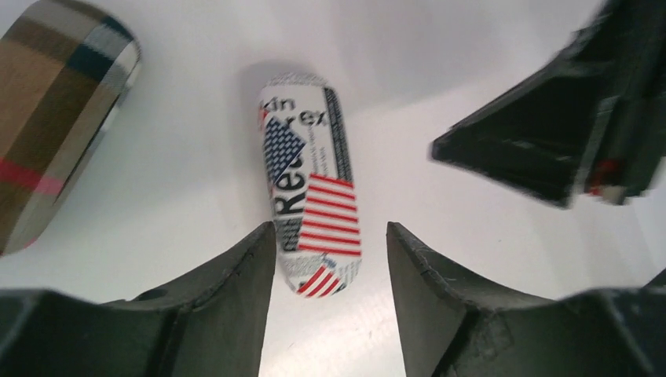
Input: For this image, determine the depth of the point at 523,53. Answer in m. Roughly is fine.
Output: Maybe 0.34m.
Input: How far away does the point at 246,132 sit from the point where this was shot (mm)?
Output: I'd estimate 252mm.
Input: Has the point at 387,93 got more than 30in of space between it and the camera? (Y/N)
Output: N
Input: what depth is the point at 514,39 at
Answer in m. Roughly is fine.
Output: I'd say 0.34m.
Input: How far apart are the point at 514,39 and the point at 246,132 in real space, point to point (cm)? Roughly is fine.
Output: approx 29cm
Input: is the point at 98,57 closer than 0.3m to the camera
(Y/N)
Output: Y
